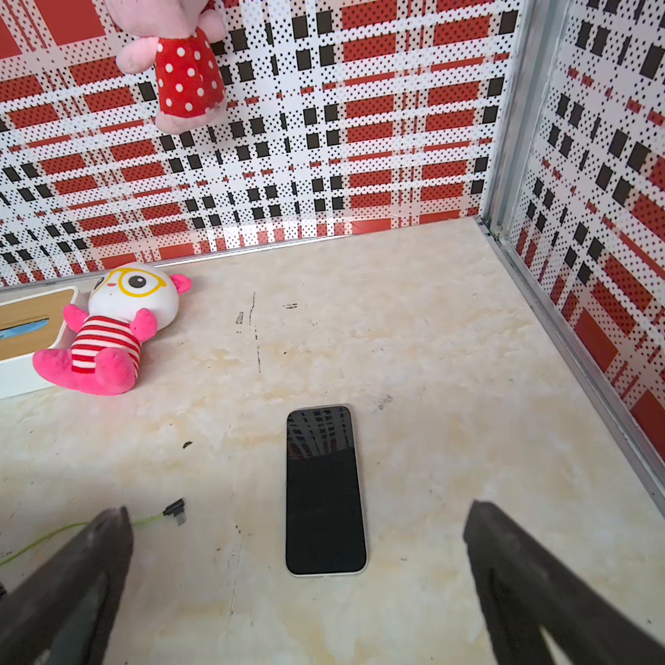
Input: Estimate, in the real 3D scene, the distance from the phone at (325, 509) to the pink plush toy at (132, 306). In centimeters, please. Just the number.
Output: 32.6
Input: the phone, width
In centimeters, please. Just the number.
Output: 7.0
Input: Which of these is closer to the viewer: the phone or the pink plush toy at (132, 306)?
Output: phone
